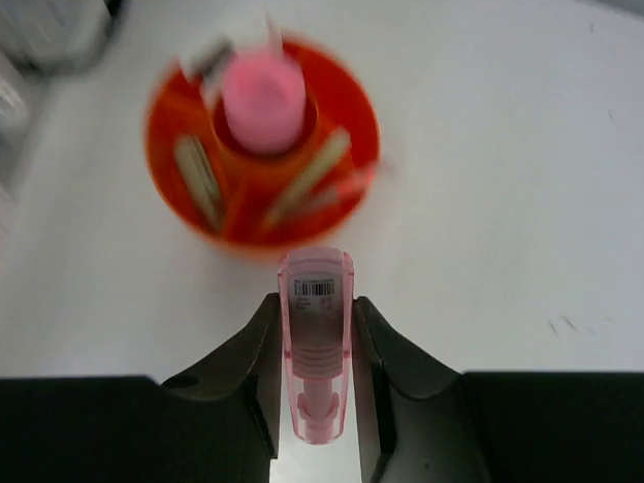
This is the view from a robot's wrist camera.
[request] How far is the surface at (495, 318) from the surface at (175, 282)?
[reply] Around 10.6 inches
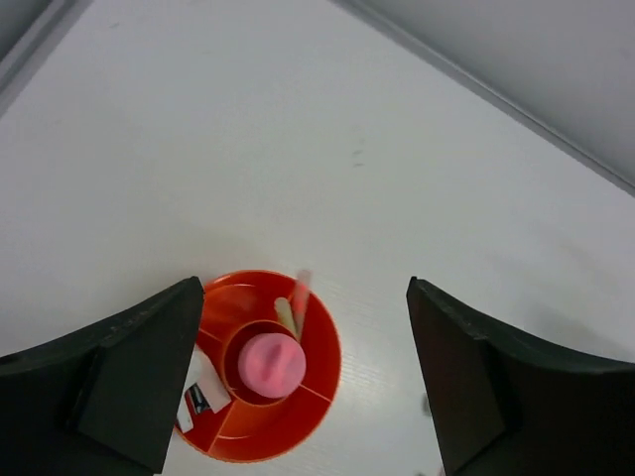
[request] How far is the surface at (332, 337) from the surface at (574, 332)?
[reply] Around 17.5 inches
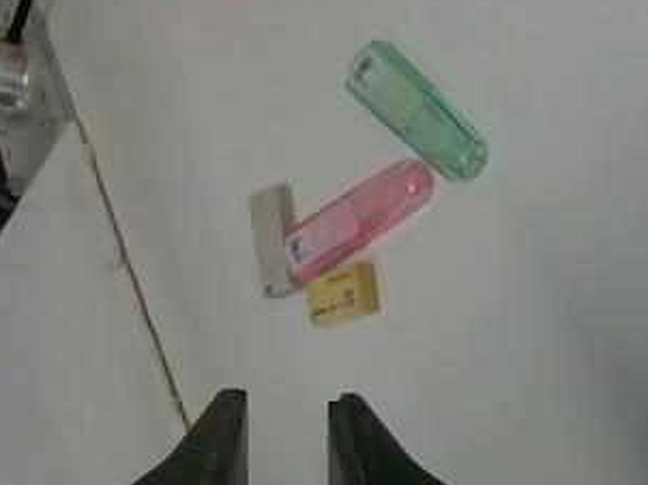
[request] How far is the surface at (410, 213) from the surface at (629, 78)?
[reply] Around 4.2 inches
